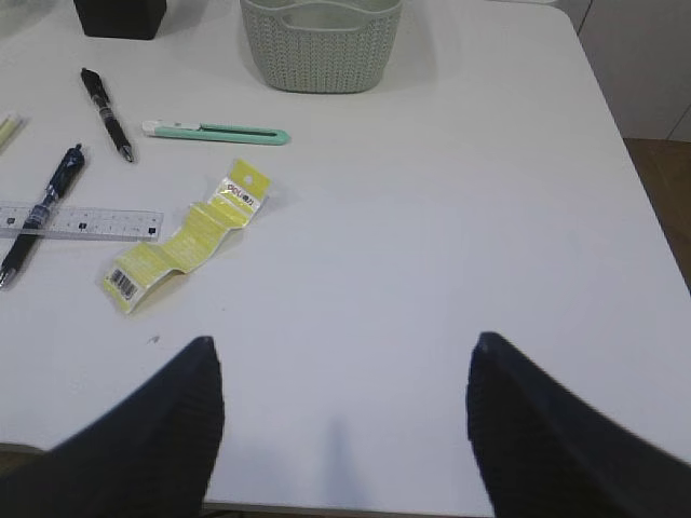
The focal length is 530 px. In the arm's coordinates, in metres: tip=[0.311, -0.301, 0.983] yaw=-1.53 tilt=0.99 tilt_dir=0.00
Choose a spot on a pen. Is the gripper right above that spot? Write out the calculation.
Pen: pixel (70, 166)
Spot straight below the gripper: (316, 489)
Error right in the picture ~ -0.206 m
Error up in the picture ~ 0.250 m
Picture right, in the arm's axes = (cos(yaw), sin(yaw)) = (cos(-1.53), sin(-1.53)) = (0.041, -0.999)
Picture up, in the arm's axes = (-sin(yaw), cos(yaw)) = (0.999, 0.041)
Move = error right * picture right + error up * picture up = -0.206 * (0.041, -0.999) + 0.250 * (0.999, 0.041) = (0.241, 0.216) m
Target = tip + move = (0.311, -0.301) + (0.241, 0.216) = (0.552, -0.085) m
Distance to move = sqrt(0.241**2 + 0.216**2) = 0.324 m
Lined up (within 0.02 m)? 0.324 >= 0.02, so no
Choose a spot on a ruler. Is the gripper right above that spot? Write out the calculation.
Ruler: pixel (70, 221)
Spot straight below the gripper: (316, 489)
Error right in the picture ~ -0.191 m
Error up in the picture ~ 0.192 m
Picture right, in the arm's axes = (cos(yaw), sin(yaw)) = (cos(-1.53), sin(-1.53)) = (0.041, -0.999)
Picture up, in the arm's axes = (-sin(yaw), cos(yaw)) = (0.999, 0.041)
Move = error right * picture right + error up * picture up = -0.191 * (0.041, -0.999) + 0.192 * (0.999, 0.041) = (0.184, 0.199) m
Target = tip + move = (0.311, -0.301) + (0.184, 0.199) = (0.495, -0.102) m
Distance to move = sqrt(0.184**2 + 0.199**2) = 0.271 m
Lined up (within 0.02 m)? 0.271 >= 0.02, so no
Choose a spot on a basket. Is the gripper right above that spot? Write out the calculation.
Basket: pixel (313, 45)
Spot straight below the gripper: (316, 489)
Error right in the picture ~ -0.008 m
Error up in the picture ~ 0.360 m
Picture right, in the arm's axes = (cos(yaw), sin(yaw)) = (cos(-1.53), sin(-1.53)) = (0.041, -0.999)
Picture up, in the arm's axes = (-sin(yaw), cos(yaw)) = (0.999, 0.041)
Move = error right * picture right + error up * picture up = -0.008 * (0.041, -0.999) + 0.360 * (0.999, 0.041) = (0.359, 0.023) m
Target = tip + move = (0.311, -0.301) + (0.359, 0.023) = (0.670, -0.278) m
Distance to move = sqrt(0.359**2 + 0.023**2) = 0.360 m
Lined up (within 0.02 m)? 0.360 >= 0.02, so no
